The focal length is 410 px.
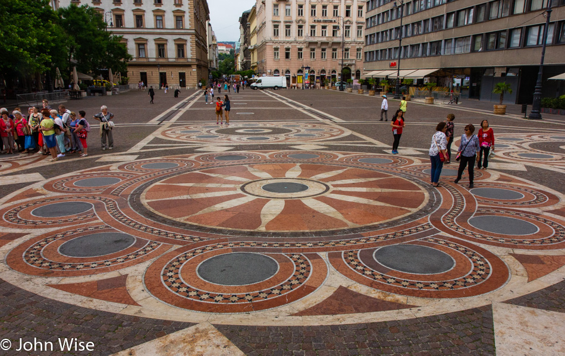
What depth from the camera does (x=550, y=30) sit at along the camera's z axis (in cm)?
3659

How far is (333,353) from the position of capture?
14.8ft

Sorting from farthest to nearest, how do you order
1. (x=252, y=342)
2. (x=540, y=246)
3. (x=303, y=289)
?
1. (x=540, y=246)
2. (x=303, y=289)
3. (x=252, y=342)

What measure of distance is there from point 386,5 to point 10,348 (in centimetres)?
7554

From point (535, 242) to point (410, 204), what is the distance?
280 centimetres

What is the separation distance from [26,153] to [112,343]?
567 inches

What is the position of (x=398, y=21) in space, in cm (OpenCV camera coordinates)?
(1882, -2542, 6619)

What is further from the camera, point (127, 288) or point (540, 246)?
point (540, 246)

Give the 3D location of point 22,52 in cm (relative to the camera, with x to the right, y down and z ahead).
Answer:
(-1894, -916, 2983)

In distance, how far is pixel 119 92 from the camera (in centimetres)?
6619

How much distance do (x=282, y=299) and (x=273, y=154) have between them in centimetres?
1030

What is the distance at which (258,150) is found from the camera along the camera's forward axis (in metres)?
16.3

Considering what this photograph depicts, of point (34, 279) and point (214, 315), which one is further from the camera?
point (34, 279)

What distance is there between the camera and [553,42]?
36.0 meters

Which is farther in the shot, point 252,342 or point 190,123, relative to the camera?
point 190,123

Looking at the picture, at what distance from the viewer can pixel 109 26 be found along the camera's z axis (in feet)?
262

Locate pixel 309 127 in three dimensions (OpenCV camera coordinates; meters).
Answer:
(1.58, -2.96, 23.91)

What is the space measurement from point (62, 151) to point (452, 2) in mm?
50378

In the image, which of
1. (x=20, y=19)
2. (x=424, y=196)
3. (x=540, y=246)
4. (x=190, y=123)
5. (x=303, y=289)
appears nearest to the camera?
(x=303, y=289)

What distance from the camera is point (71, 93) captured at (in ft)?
162

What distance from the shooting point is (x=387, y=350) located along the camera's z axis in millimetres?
4539

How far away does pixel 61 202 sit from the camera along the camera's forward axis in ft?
31.9

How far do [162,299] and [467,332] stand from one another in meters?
3.91
